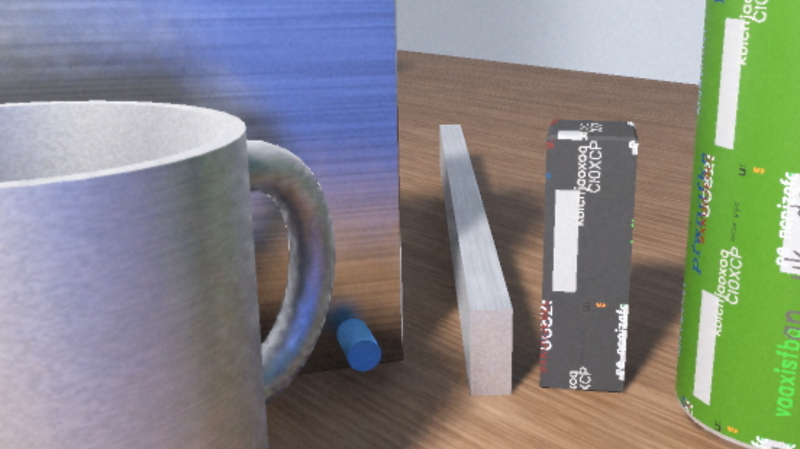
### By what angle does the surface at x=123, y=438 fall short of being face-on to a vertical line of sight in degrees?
about 90 deg

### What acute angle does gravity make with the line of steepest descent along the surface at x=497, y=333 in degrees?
about 0 deg

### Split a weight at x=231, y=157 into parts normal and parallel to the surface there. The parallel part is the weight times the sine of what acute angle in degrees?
about 90 deg

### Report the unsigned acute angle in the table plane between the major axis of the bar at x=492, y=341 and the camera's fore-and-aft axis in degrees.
about 1 deg

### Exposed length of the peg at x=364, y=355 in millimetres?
about 15 millimeters

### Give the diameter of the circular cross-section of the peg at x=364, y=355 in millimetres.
about 8 millimeters

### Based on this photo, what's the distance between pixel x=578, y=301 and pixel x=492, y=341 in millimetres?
about 23 millimeters

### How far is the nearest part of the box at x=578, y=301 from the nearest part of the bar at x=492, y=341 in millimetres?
about 7 millimeters

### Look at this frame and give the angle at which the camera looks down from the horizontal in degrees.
about 16 deg

